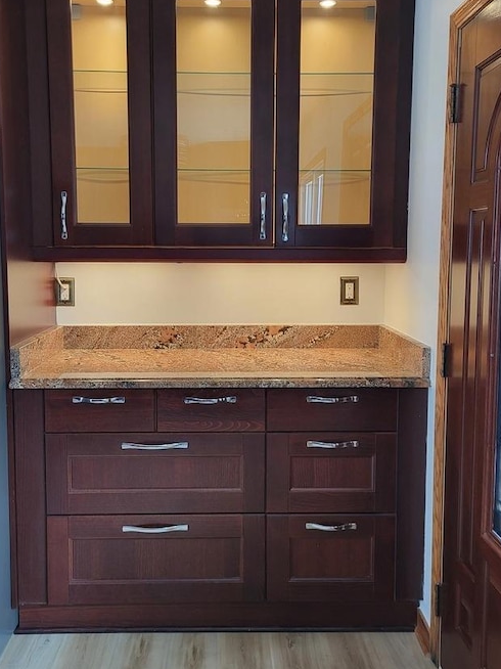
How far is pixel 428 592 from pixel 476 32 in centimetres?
188

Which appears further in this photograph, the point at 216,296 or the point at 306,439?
the point at 216,296

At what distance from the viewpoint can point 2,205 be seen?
1.82 m

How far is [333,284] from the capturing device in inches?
98.3

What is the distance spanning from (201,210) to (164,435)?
901 millimetres

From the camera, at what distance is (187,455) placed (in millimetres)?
1979

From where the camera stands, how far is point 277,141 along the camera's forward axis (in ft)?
6.83

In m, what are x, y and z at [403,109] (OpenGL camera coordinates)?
(0.61, 0.90, -2.08)

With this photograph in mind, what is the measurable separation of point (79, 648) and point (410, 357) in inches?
63.7

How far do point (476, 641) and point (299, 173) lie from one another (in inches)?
66.2

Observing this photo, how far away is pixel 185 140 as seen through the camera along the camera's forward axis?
2077 mm

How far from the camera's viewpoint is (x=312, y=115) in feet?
6.84

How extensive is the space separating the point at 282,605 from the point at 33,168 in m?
1.94

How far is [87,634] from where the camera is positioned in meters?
2.03

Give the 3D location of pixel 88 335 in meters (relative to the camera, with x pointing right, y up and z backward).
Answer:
(-0.75, 0.00, -2.42)

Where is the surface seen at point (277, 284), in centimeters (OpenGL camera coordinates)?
(13, 24, -249)

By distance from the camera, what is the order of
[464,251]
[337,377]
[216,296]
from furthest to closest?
[216,296] > [337,377] > [464,251]

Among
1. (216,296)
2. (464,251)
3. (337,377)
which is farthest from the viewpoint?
(216,296)

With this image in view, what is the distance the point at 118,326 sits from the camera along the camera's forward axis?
244 cm

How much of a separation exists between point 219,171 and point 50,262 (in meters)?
0.82

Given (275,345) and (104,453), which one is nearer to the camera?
(104,453)

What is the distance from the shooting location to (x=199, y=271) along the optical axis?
8.03ft
